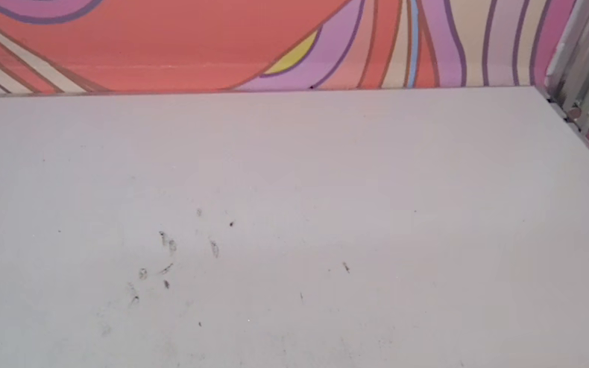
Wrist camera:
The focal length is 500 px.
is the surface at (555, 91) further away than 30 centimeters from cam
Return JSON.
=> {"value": true}
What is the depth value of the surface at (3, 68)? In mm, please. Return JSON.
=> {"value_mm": 416}
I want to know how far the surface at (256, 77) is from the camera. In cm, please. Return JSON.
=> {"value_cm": 44.8}
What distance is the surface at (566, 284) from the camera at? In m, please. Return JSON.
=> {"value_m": 0.274}
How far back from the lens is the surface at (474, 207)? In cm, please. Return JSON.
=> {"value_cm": 32.1}
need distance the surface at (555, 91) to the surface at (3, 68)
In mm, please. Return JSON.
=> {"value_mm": 471}
